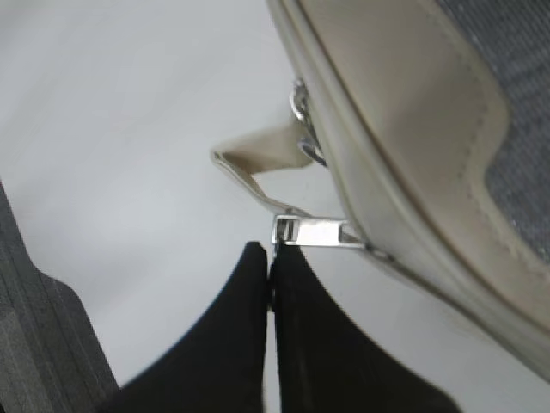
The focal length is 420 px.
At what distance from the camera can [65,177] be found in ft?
0.945

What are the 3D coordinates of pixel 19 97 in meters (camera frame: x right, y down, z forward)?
(-0.200, -0.072, 0.330)

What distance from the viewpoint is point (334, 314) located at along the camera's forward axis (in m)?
0.082

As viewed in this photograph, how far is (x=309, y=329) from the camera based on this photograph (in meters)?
0.077

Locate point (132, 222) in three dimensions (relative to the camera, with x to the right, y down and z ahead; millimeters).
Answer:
(-87, 19, 256)

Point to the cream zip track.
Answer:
(361, 172)

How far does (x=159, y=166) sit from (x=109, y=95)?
7.6cm

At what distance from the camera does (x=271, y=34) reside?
0.842 ft

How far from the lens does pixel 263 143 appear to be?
24.1cm

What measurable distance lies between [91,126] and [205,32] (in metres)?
0.102

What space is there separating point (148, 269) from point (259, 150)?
0.094 meters

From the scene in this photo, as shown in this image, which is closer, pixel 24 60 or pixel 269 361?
pixel 269 361

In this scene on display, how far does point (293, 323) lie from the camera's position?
7.9 cm

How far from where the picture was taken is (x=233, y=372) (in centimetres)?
6.4

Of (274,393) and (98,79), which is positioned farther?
(98,79)

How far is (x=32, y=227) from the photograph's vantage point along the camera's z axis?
0.286 m

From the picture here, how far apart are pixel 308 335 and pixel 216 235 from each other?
0.533ft

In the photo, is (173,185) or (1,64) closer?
(173,185)
